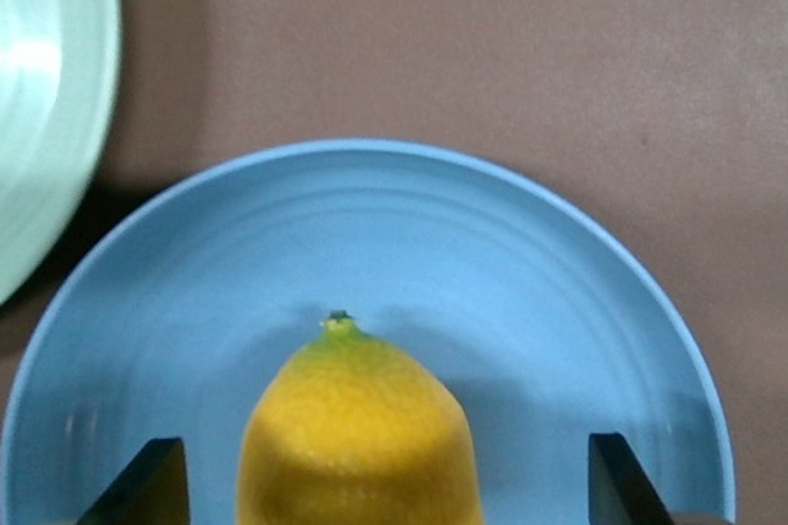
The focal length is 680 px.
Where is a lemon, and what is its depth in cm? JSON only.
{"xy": [364, 483], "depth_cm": 14.1}
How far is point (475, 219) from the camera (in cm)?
18.3
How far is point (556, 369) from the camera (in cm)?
19.0
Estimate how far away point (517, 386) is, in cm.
19.2
